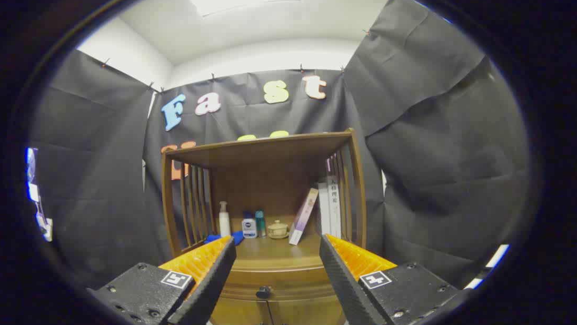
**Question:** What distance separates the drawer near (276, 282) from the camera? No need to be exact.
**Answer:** approx. 0.32 m

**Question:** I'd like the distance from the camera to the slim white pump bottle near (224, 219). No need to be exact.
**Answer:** approx. 0.64 m

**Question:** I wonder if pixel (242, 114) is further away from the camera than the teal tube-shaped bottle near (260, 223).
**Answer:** yes

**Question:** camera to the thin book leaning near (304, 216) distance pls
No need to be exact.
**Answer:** approx. 0.54 m

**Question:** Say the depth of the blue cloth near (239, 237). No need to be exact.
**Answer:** approx. 0.61 m

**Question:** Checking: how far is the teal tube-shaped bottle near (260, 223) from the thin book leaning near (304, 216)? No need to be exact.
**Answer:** approx. 0.23 m

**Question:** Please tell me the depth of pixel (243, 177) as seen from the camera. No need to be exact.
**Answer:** approx. 0.73 m

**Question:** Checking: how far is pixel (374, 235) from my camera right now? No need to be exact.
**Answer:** approx. 0.90 m

